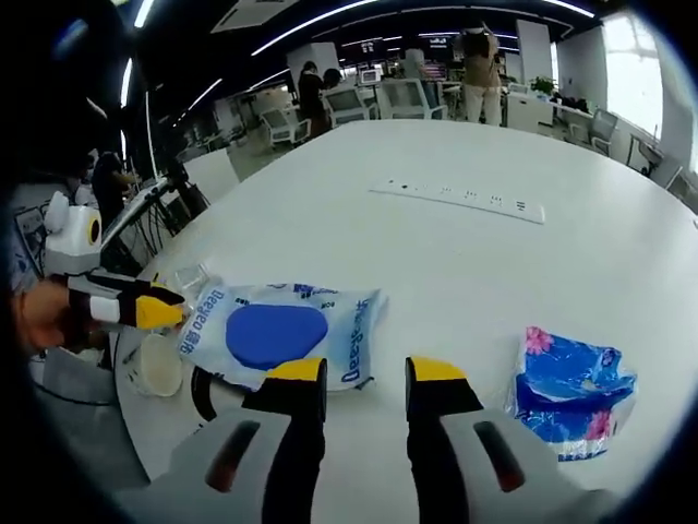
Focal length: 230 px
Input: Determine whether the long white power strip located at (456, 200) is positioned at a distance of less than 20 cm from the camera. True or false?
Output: false
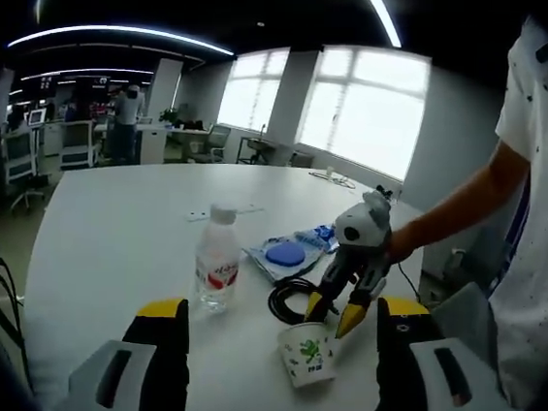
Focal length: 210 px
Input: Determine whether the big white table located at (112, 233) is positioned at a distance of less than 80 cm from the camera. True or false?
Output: true
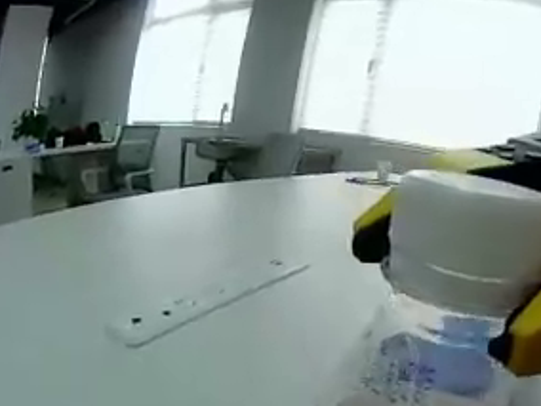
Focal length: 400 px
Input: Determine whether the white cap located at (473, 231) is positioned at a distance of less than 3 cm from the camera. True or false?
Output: false
